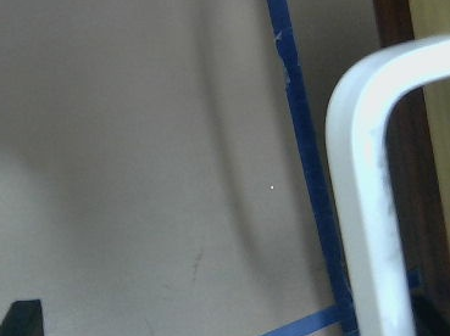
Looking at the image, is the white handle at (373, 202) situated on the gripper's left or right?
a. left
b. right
b.
